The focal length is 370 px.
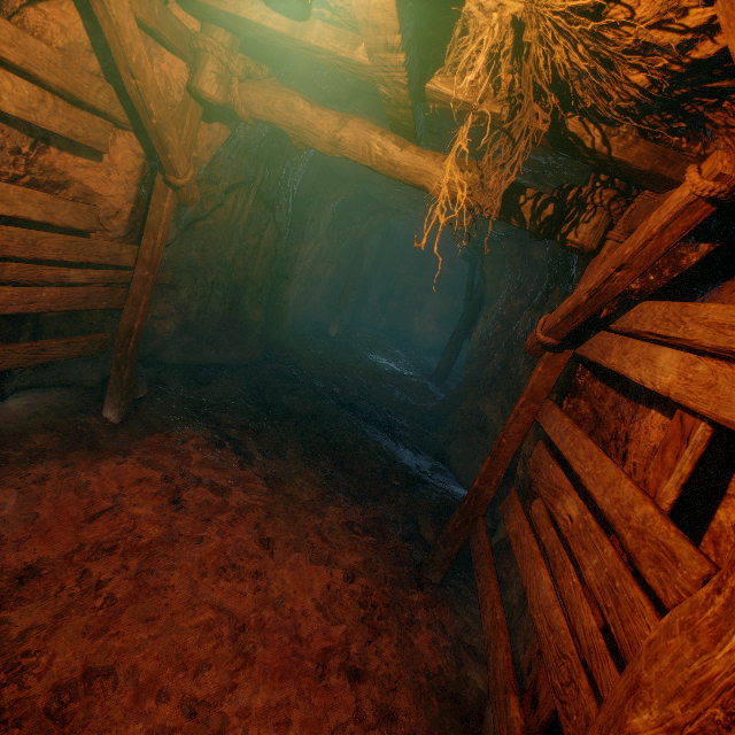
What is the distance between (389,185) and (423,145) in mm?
3457

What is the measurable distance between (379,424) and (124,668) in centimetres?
551

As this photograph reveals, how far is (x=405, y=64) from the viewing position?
7.52ft

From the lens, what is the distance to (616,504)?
1908mm

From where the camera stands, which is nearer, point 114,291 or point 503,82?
point 503,82

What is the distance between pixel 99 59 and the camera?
9.65ft

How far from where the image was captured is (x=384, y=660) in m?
2.98

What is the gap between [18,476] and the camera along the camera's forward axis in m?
3.26

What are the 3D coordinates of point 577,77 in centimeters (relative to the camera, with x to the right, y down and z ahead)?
(135, -187, 237)

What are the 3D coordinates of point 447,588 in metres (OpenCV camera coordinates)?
(0.88, 2.44, 4.06)

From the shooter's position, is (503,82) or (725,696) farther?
(503,82)

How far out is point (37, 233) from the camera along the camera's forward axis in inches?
118

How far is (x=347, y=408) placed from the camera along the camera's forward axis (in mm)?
7562

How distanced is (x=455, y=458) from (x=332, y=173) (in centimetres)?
678

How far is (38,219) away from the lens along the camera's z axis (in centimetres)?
296

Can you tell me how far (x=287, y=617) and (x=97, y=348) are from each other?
11.2ft

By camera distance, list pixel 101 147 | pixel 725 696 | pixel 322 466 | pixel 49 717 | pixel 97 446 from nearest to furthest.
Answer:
pixel 725 696, pixel 49 717, pixel 101 147, pixel 97 446, pixel 322 466

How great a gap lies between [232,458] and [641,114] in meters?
4.99

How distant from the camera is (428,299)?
16953 mm

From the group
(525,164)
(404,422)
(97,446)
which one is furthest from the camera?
(404,422)

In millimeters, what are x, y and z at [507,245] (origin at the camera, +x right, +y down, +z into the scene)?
(3198, -2803, 8422)

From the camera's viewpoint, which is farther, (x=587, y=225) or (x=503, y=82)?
(x=587, y=225)

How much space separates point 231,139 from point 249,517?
4759mm
